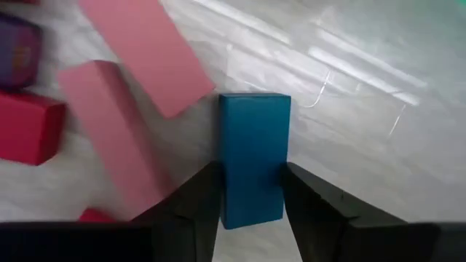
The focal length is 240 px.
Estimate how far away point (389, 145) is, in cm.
12.9
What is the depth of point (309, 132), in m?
0.120
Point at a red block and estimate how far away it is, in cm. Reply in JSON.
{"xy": [33, 113], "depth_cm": 8.3}
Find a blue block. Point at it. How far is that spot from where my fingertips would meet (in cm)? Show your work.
Where the fingertips would meet: at (255, 171), depth ~ 10.9 cm
Blue block: at (255, 113), depth ~ 9.7 cm
Forward = object depth - fingertip depth = 9.7 - 10.9 = -1.2 cm
Right of the fingertips ~ -0.1 cm
Down from the fingertips ~ -2.6 cm
Straight-line distance = sqrt(forward**2 + right**2 + down**2) = sqrt((-1.2)**2 + (-0.1)**2 + (-2.6)**2) = 2.9 cm
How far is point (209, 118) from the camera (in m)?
0.110
